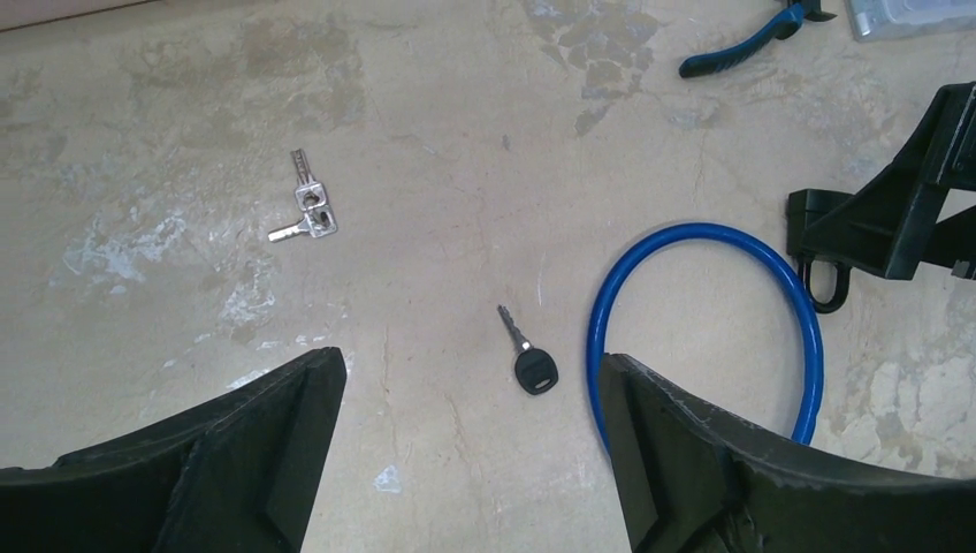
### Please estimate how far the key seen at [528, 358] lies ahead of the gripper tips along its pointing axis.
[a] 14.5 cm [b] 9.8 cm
b

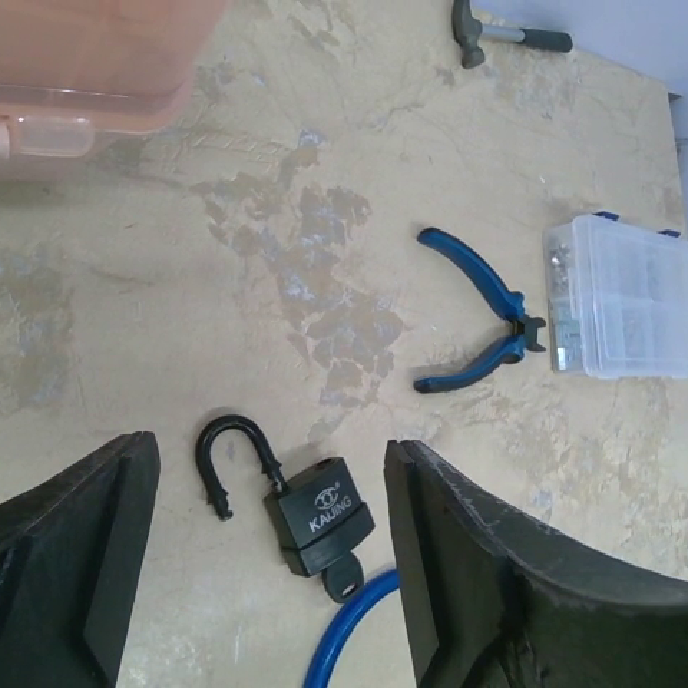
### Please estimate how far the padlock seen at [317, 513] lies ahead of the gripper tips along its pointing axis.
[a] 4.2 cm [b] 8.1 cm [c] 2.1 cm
b

